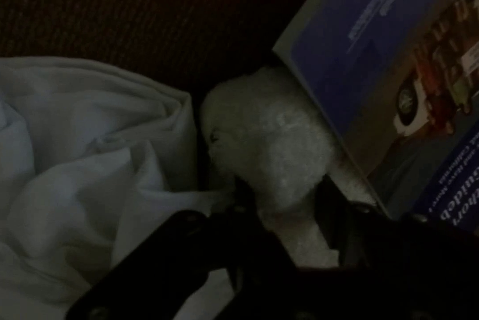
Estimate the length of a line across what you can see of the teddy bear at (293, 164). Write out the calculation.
True size: about 4.4 cm
Edge pixels: (254, 192), (333, 136)
Size in pixels = sqrt((333 - 254)^2 + (192 - 136)^2) = 97 px
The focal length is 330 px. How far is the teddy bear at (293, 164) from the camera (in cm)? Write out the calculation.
Distance = focal length * true size / size in pixels = 330 * 4.4 / 97 = 15.0 cm
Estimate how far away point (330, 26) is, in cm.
13.1
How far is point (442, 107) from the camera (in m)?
0.188
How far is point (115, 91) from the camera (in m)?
0.160
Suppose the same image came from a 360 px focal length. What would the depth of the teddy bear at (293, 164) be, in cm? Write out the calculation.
Distance = focal length * true size / size in pixels = 360 * 4.4 / 97 = 16.3 cm
